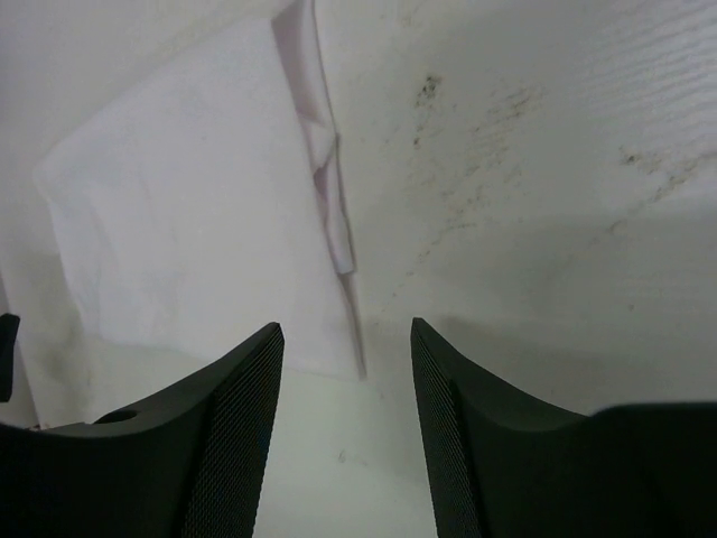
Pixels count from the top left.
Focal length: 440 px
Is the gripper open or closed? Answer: Open
Measure how much further back the point seen at 179,202 is relative to the surface at 474,96. Report lengths in metres. Round it. Answer: 0.13 metres
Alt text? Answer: A folded white cloth lies on a scuffed pale surface beyond two black gripper fingers.
In this image, is the surface at 36,86 over 0.2 metres away from the camera? Answer: yes
Calculate the distance from the surface at 95,345 to the surface at 474,96. Report lengths in metres. Round it. Answer: 0.42 metres
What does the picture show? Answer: A wrist camera looks past two dark, ridged gripper fingers at a folded white cloth on a pale surface with dark smudges.
